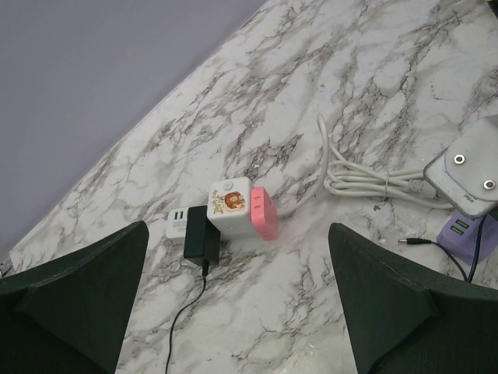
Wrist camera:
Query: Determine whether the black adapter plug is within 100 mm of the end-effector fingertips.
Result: no
